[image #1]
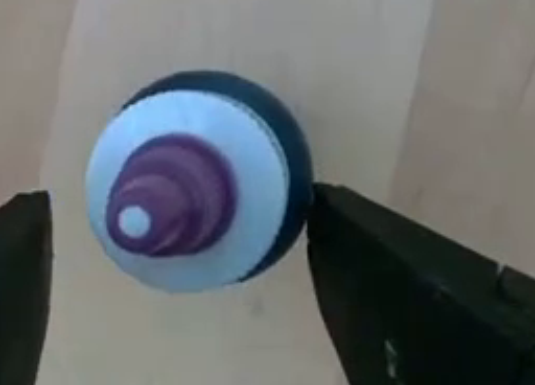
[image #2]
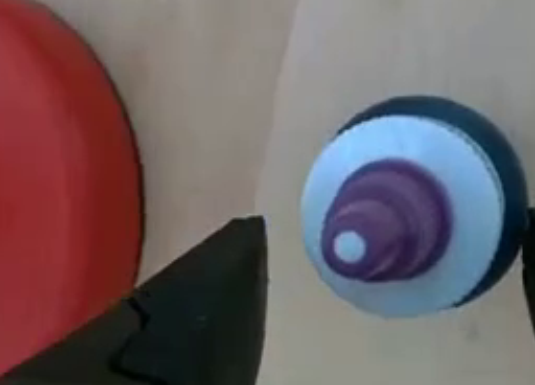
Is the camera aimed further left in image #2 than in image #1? yes
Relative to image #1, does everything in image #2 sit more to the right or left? right
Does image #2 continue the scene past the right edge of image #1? no
